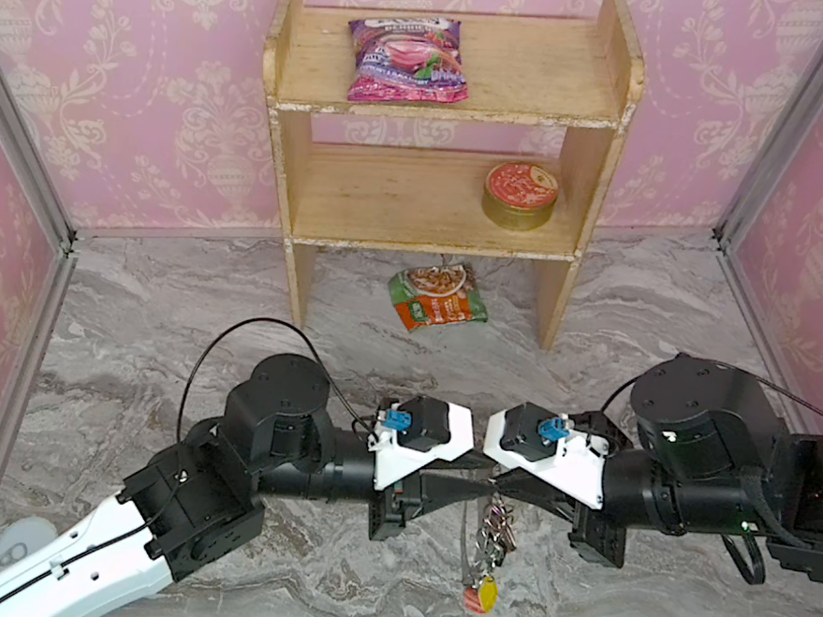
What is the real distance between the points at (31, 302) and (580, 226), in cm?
90.1
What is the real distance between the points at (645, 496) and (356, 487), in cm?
20.7
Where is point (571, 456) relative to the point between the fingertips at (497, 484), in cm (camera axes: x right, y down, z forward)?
2.8, -5.0, -11.4
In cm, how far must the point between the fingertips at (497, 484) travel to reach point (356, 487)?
13.1
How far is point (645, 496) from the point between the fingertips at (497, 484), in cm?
14.1
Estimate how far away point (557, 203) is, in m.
0.951
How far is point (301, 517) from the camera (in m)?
0.905
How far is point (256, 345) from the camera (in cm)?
108.4
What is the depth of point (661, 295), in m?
1.149
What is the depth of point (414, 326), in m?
1.096
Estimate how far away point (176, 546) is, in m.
0.468
